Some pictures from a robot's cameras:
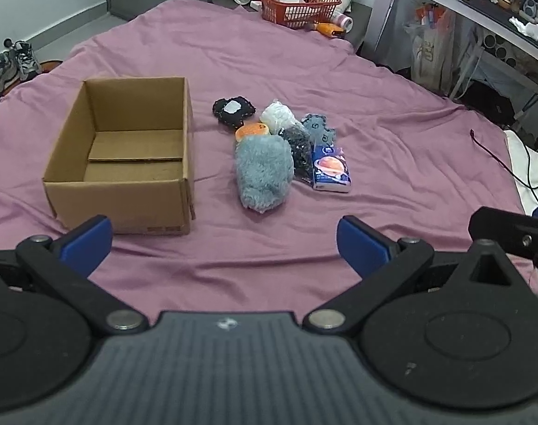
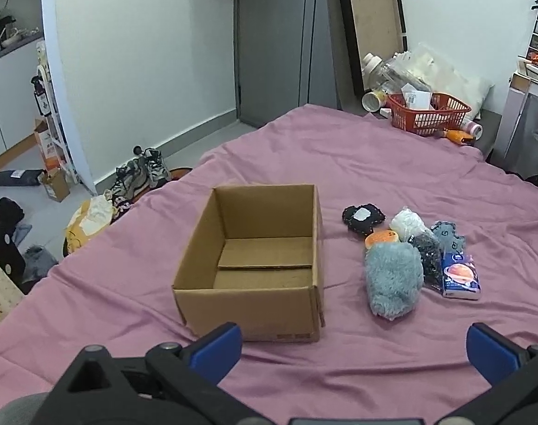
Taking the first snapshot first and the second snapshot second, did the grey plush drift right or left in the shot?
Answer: right
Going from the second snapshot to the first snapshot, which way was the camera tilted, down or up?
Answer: down
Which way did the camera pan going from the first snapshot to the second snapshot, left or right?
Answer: left
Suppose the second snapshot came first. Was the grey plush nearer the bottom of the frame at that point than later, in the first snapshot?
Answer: yes
